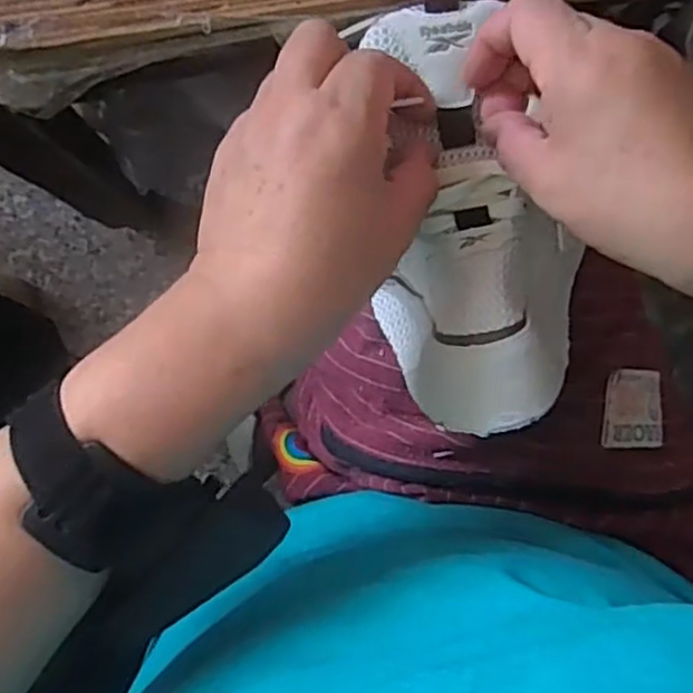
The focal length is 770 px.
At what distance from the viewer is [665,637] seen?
22.0cm

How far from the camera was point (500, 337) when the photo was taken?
0.315 m

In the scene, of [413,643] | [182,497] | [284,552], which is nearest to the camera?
[413,643]

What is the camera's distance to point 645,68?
0.256 meters

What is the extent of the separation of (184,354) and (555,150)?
0.496 feet

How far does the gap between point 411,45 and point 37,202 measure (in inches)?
23.39

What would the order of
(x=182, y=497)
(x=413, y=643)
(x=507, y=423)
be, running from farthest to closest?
(x=507, y=423) → (x=182, y=497) → (x=413, y=643)

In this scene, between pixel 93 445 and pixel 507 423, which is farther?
pixel 507 423

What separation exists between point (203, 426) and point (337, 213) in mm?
85

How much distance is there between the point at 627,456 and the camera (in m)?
0.389

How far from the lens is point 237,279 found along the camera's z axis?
269mm

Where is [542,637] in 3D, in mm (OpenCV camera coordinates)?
(58, 84, 230)

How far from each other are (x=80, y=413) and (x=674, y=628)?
0.195 m

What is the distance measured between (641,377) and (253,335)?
22.3 centimetres

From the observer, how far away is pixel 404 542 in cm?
34.7

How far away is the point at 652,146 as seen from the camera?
248 mm

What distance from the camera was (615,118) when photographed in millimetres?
250

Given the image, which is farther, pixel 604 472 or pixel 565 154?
pixel 604 472

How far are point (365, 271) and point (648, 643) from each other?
0.147 metres

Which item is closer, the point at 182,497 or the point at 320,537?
the point at 182,497

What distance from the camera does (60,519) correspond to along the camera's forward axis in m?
0.260

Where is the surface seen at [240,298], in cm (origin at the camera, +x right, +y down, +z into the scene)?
(-3.5, -1.7, 26.5)

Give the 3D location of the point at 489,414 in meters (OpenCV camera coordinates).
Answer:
(0.058, 0.027, 0.311)
